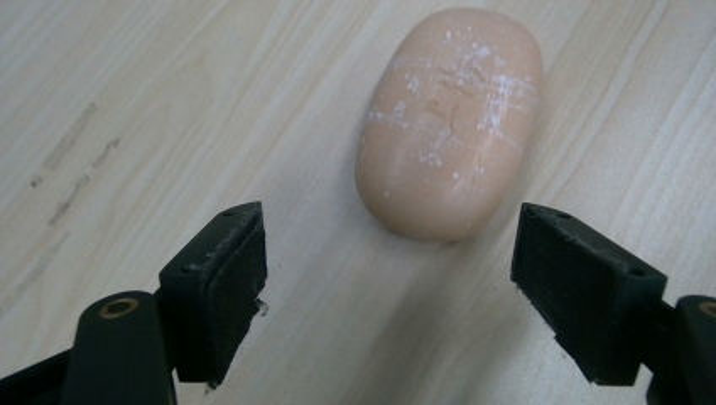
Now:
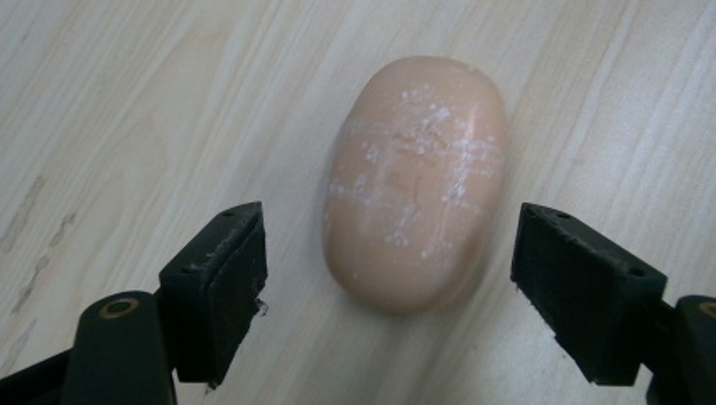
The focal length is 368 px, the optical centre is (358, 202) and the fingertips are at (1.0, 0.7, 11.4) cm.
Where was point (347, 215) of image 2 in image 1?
[383, 137]
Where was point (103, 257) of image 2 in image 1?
[140, 179]
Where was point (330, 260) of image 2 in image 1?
[361, 183]
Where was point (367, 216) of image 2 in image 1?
[403, 138]
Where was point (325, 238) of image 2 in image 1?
[358, 164]
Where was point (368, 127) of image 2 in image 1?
[412, 61]
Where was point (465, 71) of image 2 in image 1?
[507, 20]
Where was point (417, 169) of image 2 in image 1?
[455, 99]
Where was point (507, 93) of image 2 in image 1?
[544, 53]
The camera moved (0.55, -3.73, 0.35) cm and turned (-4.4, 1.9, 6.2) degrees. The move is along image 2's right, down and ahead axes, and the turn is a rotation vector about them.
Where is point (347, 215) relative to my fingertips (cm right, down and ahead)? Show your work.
Match in image 1: (383, 137)
Lens distortion: small
With the camera's turn undone = (383, 137) rotated by (4.4, -1.9, -6.2) degrees = (362, 106)
Parallax in y = 106 - 215 = -109 px
Pixels from centre = 106 - 202 = -96 px
Depth = (focal length × move down - pixels from centre × move ahead) / parallax = (368 × (-3.73) - (-96) × 0.35) / (-109) = (-1372.64 - (-33.6)) / (-109) = -1339.04 / (-109) = 12.3 cm
Right of the camera = (x - centre x) × depth / focal length = (347 - 358) × 12.3 / 368 = -0.4 cm
Down from the camera = (y - centre y) × depth / focal length = (215 - 202) × 12.3 / 368 = 0.4 cm
Offset = (right, down, depth) - fingertips = (-0.4, 0.4, 12.3) - (1.0, 0.7, 11.4) = (-1.4, -0.3, 0.9) cm
Would the fingertips close on that exact spot? maybe
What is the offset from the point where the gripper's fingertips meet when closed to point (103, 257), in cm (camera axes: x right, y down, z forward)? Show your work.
Match in image 1: (140, 179)
Lens distortion: small
With the camera's turn undone = (140, 179) rotated by (4.4, -1.9, -6.2) degrees = (119, 175)
Parallax in y = 175 - 257 = -82 px
Pixels from centre = 175 - 202 = -27 px
Depth = (focal length × move down - pixels from centre × move ahead) / parallax = (368 × (-3.73) - (-27) × 0.35) / (-82) = (-1372.64 - (-9.45)) / (-82) = -1363.19 / (-82) = 16.6 cm
Right of the camera = (x - centre x) × depth / focal length = (103 - 358) × 16.6 / 368 = -11.5 cm
Down from the camera = (y - centre y) × depth / focal length = (257 - 202) × 16.6 / 368 = 2.5 cm
Offset = (right, down, depth) - fingertips = (-11.5, 2.5, 16.6) - (1.0, 0.7, 11.4) = (-12.5, 1.8, 5.2) cm
Would the fingertips close on that exact spot? no
